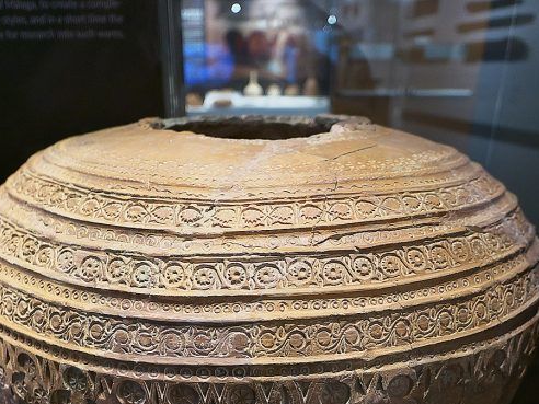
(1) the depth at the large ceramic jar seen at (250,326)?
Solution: It's 85cm away.
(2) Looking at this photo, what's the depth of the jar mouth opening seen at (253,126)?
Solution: Roughly 127cm from the viewpoint.
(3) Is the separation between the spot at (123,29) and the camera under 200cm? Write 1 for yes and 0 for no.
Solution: 1
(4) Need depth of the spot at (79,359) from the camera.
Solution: It's roughly 88cm from the lens.
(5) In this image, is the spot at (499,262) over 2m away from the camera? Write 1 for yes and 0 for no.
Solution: 0
